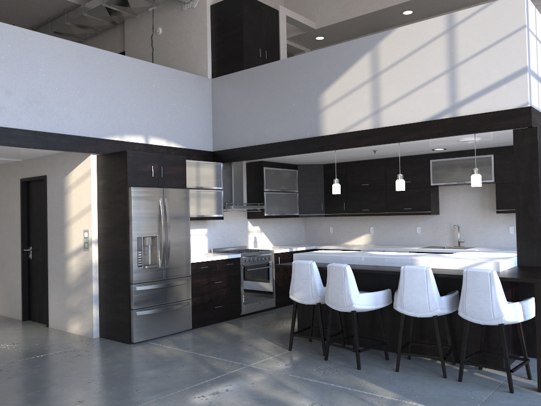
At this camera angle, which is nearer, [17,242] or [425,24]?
[425,24]

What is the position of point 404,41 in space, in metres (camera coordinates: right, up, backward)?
(1.50, 1.80, -5.61)

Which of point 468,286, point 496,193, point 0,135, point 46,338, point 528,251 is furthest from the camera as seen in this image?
point 496,193

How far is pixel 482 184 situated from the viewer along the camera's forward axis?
23.9 ft

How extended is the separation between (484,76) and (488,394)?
3048 mm

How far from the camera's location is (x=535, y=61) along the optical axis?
509 cm

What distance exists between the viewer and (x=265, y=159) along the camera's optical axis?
309 inches

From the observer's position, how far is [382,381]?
419 cm

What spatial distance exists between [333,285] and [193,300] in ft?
7.49

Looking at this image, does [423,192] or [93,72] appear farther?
[423,192]

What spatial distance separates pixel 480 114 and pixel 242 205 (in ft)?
12.2

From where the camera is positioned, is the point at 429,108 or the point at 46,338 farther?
the point at 46,338

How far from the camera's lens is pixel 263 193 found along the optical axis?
312 inches

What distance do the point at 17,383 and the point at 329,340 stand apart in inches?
111

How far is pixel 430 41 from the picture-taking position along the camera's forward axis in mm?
5416

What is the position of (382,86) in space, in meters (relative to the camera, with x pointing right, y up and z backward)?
(1.29, 1.34, -5.78)

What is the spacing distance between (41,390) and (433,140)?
4917 mm

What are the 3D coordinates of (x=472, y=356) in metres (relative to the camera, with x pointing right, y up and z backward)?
(1.74, -1.32, -4.30)

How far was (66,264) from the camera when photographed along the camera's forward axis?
6385mm

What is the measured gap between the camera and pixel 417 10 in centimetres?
795

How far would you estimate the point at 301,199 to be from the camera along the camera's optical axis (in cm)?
862

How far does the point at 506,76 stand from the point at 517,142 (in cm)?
66

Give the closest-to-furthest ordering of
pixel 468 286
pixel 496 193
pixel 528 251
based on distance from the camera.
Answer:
pixel 468 286, pixel 528 251, pixel 496 193
